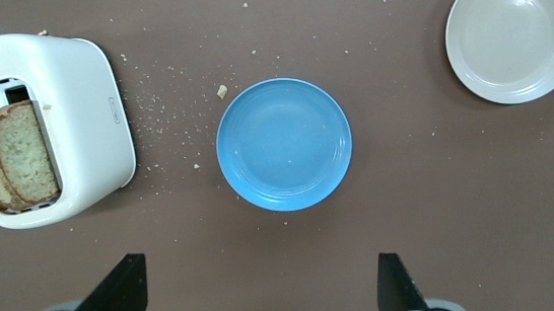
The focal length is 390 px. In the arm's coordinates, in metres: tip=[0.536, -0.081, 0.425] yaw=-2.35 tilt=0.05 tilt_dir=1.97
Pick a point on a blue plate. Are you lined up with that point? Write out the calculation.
Blue plate: pixel (283, 134)
Where the gripper would land: (287, 116)
Offset right in the picture ≈ -0.007 m
Offset up in the picture ≈ -0.028 m
Picture right, in the arm's axes = (cos(yaw), sin(yaw)) = (cos(-2.35), sin(-2.35)) = (-0.703, -0.711)
Picture up, in the arm's axes = (-sin(yaw), cos(yaw)) = (0.711, -0.703)
Move = offset right × picture right + offset up × picture up = -0.007 × (-0.703, -0.711) + (-0.028) × (0.711, -0.703) = (-0.015, 0.025) m
Goal = tip + move = (0.536, -0.081) + (-0.015, 0.025) = (0.521, -0.056) m
Distance to move = √((-0.015)² + 0.025²) = 0.029 m
Lined up (within 0.02 m)? 0.029 ≥ 0.02, so no
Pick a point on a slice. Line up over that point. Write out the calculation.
Slice: pixel (8, 140)
Where the gripper would land: (287, 116)
Offset right in the picture ≈ -0.277 m
Offset up in the picture ≈ 0.007 m (as if seen from straight overhead; perspective puts the point's pixel below the landing spot)
Picture right, in the arm's axes = (cos(yaw), sin(yaw)) = (cos(-2.35), sin(-2.35)) = (-0.703, -0.711)
Picture up, in the arm's axes = (-sin(yaw), cos(yaw)) = (0.711, -0.703)
Move = offset right × picture right + offset up × picture up = -0.277 × (-0.703, -0.711) + 0.007 × (0.711, -0.703) = (0.200, 0.192) m
Goal = tip + move = (0.536, -0.081) + (0.200, 0.192) = (0.736, 0.111) m
Distance to move = √(0.200² + 0.192²) = 0.277 m
Lined up before moving (within 0.02 m)? 0.277 ≥ 0.02, so no
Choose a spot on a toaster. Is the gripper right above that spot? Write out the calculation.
Toaster: pixel (65, 74)
Where the gripper would land: (287, 116)
Offset right in the picture ≈ -0.256 m
Offset up in the picture ≈ 0.071 m
Picture right, in the arm's axes = (cos(yaw), sin(yaw)) = (cos(-2.35), sin(-2.35)) = (-0.703, -0.711)
Picture up, in the arm's axes = (-sin(yaw), cos(yaw)) = (0.711, -0.703)
Move = offset right × picture right + offset up × picture up = -0.256 × (-0.703, -0.711) + 0.071 × (0.711, -0.703) = (0.230, 0.132) m
Goal = tip + move = (0.536, -0.081) + (0.230, 0.132) = (0.766, 0.051) m
Distance to move = √(0.230² + 0.132²) = 0.265 m
Lined up (within 0.02 m)? 0.265 ≥ 0.02, so no
